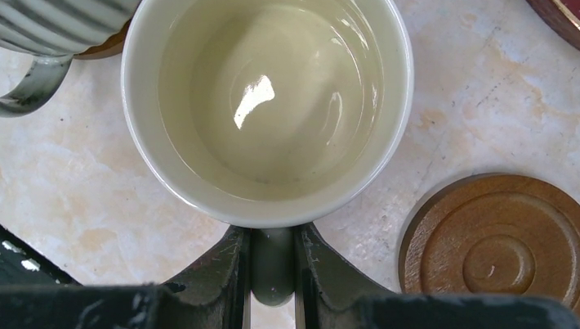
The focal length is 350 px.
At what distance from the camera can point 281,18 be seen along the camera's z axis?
0.428ft

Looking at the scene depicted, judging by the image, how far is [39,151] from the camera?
0.211 metres

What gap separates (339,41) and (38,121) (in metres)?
0.188

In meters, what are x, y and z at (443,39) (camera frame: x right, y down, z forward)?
(0.085, -0.070, 0.198)

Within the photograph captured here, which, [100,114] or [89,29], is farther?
[100,114]

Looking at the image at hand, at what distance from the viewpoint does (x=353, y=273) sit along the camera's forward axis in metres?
0.081

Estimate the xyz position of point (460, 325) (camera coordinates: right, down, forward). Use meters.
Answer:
(0.016, 0.015, 0.032)

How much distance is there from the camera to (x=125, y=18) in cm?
16.8

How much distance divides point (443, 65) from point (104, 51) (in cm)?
19.0

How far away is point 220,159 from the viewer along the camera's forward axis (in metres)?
0.138

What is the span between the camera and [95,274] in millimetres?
216

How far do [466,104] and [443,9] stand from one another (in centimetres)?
5.4

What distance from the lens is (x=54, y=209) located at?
0.701 feet

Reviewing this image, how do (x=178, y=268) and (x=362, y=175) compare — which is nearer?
(x=362, y=175)

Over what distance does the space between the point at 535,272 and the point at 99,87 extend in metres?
0.274

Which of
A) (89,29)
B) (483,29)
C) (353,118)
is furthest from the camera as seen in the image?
(483,29)

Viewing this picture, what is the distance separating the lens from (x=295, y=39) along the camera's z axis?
13.5cm

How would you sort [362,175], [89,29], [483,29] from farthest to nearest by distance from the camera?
[483,29] > [89,29] > [362,175]

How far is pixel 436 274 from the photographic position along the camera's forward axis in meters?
0.200

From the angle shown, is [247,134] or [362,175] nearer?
[362,175]

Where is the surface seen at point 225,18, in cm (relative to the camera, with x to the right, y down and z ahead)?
(-2.3, -5.2, 12.5)

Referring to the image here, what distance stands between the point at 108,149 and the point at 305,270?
0.559ft

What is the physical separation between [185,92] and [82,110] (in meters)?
0.117
